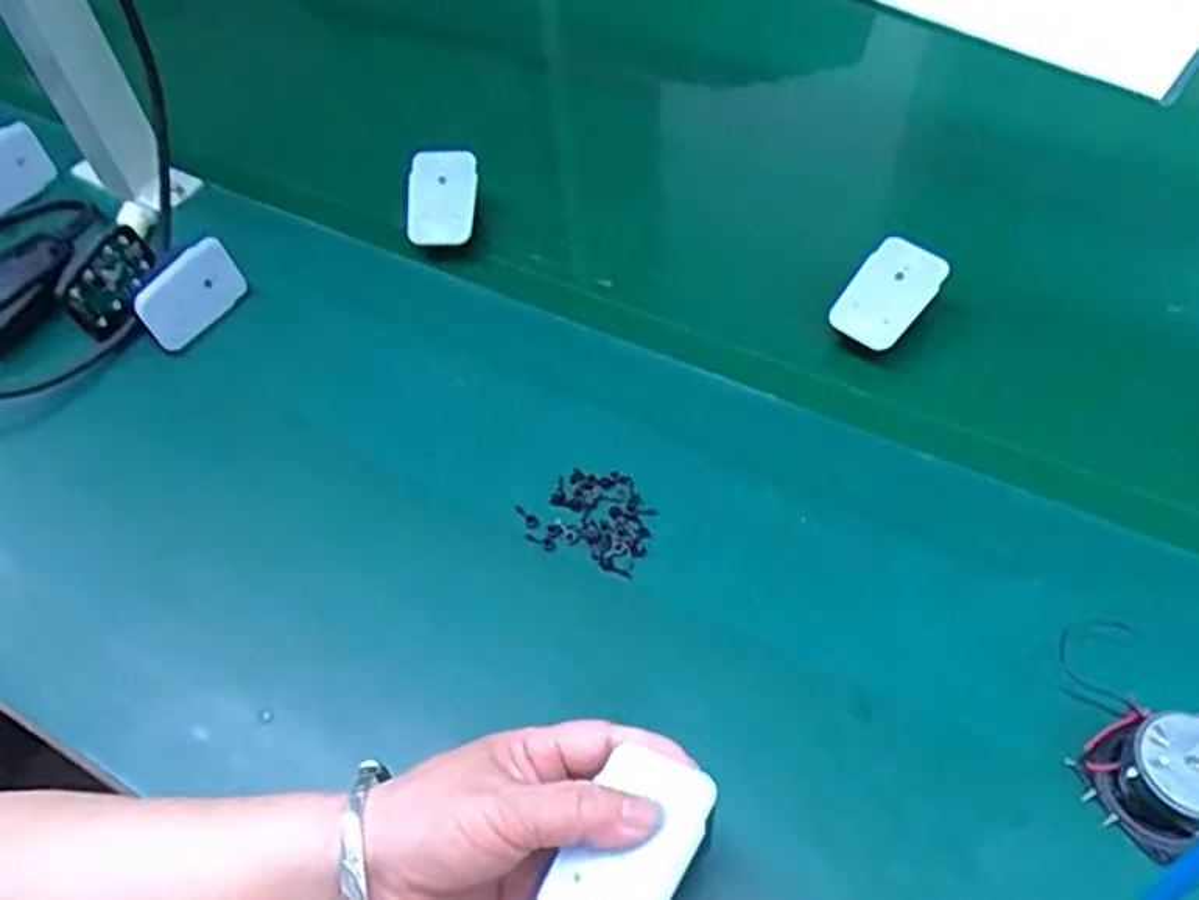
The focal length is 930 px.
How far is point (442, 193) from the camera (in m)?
0.622
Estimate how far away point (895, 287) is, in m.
0.554
